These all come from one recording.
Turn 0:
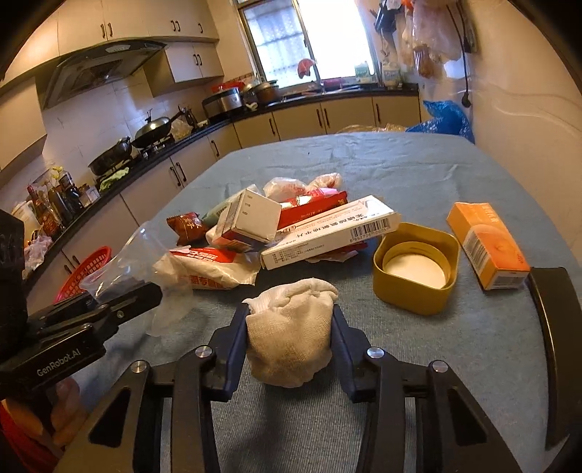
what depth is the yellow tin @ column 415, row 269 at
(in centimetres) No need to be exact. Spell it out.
sixteen centimetres
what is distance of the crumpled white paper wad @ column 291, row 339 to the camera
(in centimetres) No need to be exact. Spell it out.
ten centimetres
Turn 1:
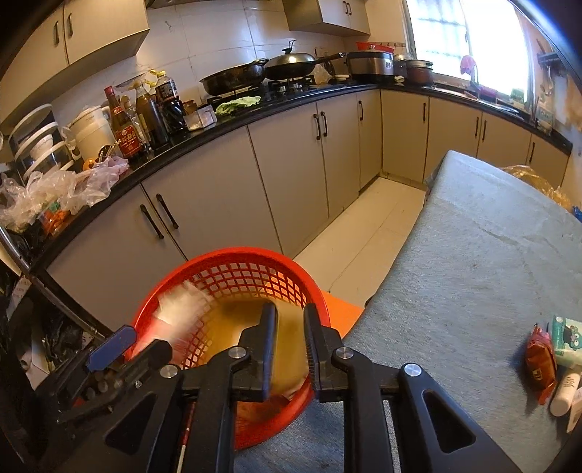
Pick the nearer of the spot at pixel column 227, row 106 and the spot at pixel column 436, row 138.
the spot at pixel column 227, row 106
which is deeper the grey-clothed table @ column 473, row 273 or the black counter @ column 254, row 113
the black counter
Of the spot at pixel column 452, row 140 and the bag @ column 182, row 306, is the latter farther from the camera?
no
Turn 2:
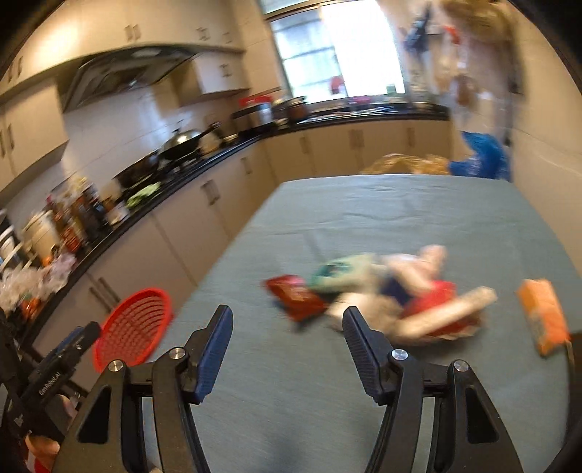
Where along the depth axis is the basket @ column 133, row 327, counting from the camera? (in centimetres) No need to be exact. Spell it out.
thirty-nine centimetres
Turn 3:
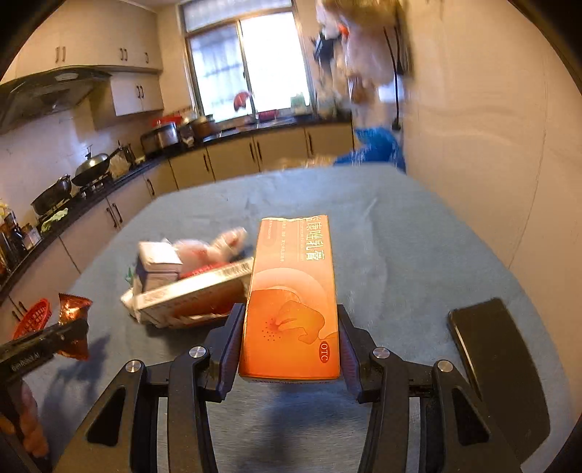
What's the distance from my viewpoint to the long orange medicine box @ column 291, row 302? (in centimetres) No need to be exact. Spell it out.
eleven centimetres
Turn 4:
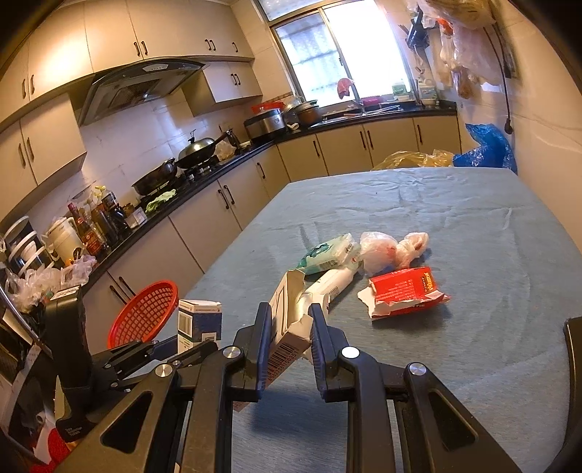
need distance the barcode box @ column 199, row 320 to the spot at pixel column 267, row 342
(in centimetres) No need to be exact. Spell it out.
thirteen centimetres
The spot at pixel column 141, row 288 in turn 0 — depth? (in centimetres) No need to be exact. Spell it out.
thirteen centimetres
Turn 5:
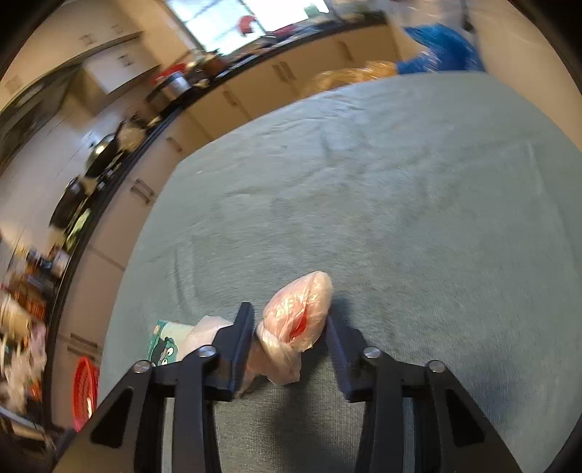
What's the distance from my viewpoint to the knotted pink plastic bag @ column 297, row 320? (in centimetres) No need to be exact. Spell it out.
ten centimetres
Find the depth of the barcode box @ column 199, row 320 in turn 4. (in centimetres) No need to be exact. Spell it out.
nineteen centimetres
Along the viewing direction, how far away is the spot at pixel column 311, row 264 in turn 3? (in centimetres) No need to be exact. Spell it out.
twelve centimetres
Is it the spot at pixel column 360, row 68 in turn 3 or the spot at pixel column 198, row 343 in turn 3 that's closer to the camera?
the spot at pixel column 198, row 343 in turn 3
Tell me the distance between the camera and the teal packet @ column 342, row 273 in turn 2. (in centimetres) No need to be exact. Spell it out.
twenty-five centimetres
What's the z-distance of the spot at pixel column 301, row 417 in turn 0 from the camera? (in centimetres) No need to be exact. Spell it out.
ten centimetres
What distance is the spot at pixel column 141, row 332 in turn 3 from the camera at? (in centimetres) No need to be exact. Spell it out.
twenty centimetres
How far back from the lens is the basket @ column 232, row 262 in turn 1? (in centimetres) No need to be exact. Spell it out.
twenty-five centimetres
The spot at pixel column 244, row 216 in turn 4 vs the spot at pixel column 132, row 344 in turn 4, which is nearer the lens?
the spot at pixel column 132, row 344 in turn 4
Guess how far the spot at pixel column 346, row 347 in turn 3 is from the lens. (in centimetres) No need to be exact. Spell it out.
eight centimetres
